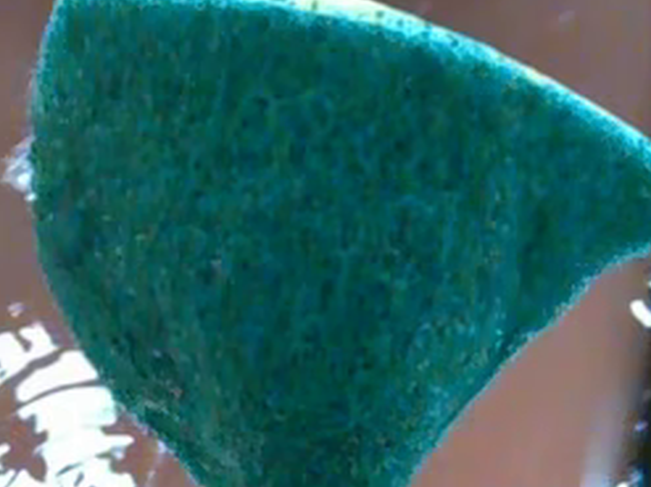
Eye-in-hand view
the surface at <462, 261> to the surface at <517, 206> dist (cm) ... 0.7
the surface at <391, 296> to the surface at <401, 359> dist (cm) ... 0.6
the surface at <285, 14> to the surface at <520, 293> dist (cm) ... 3.5
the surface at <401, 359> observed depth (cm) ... 8.1
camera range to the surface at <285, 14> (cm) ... 7.7
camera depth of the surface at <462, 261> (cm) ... 8.1
